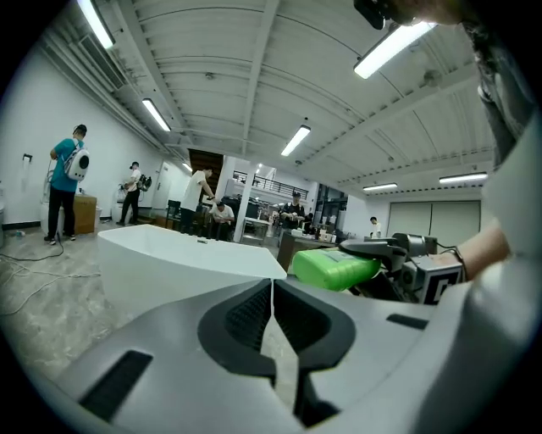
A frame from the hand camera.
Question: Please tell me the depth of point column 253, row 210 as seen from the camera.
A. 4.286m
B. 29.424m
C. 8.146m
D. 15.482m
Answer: A. 4.286m

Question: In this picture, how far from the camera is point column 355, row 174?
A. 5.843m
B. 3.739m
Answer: B. 3.739m

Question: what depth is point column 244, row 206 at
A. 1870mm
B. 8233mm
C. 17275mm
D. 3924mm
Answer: D. 3924mm

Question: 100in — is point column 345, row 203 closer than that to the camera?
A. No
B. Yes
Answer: A. No

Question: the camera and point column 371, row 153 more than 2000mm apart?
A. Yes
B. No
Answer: A. Yes

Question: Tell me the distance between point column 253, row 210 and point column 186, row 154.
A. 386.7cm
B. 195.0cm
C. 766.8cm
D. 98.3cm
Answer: A. 386.7cm

